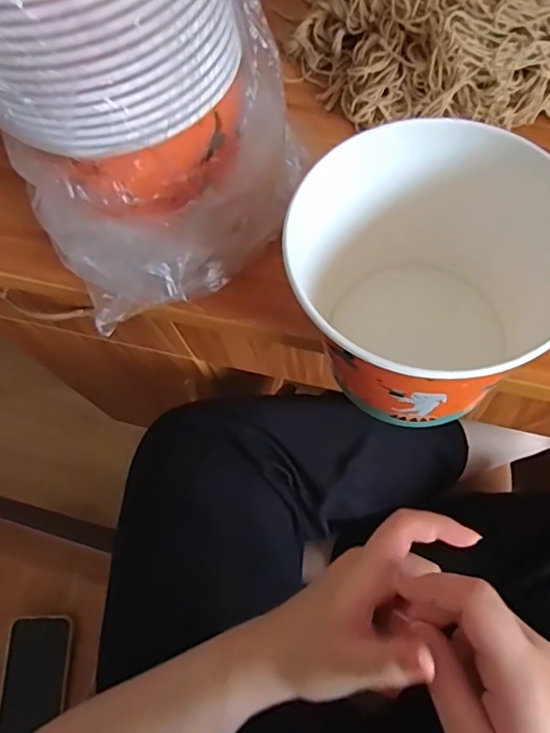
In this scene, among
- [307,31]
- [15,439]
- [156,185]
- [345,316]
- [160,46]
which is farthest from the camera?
[15,439]

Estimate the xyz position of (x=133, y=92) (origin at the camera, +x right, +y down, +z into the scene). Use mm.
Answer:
(-75, -147, 299)

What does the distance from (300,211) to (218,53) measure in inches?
4.29

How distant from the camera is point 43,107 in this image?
0.987ft

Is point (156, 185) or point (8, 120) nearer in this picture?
point (8, 120)

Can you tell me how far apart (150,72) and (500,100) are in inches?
11.78

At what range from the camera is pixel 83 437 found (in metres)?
1.781

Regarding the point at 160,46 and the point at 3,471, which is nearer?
the point at 160,46

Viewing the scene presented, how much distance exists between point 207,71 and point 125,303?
19.0cm

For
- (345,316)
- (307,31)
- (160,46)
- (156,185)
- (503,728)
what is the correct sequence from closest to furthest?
(503,728)
(160,46)
(156,185)
(345,316)
(307,31)

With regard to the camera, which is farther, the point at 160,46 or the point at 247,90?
the point at 247,90

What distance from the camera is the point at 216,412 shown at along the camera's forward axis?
55.7cm

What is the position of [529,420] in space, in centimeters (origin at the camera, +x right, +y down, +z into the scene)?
(24.5, 5.2, 49.9)

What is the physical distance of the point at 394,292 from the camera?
1.327 feet

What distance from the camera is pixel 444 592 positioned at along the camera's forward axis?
0.853 feet

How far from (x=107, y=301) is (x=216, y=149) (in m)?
0.151

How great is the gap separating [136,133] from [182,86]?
3.7 centimetres

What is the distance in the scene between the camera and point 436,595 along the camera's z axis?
26.3cm

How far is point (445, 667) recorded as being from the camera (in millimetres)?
259

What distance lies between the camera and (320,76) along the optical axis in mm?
509

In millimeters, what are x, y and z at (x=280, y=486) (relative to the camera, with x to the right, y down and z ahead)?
(7, 120, 537)

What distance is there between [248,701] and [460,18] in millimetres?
518

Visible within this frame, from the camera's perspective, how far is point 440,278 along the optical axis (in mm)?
387
